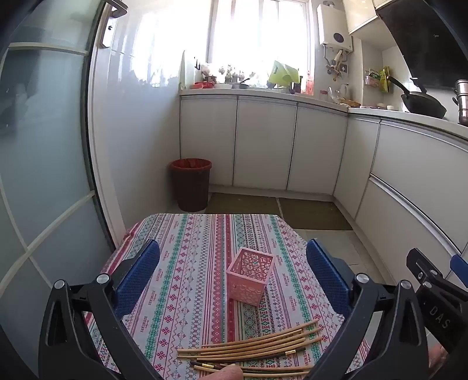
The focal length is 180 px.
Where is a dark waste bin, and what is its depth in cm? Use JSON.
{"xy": [189, 173], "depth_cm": 100.1}
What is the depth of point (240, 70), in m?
1.468
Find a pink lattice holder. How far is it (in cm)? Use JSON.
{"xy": [247, 285], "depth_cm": 29.8}
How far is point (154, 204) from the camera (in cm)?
92.8
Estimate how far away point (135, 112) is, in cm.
63.9
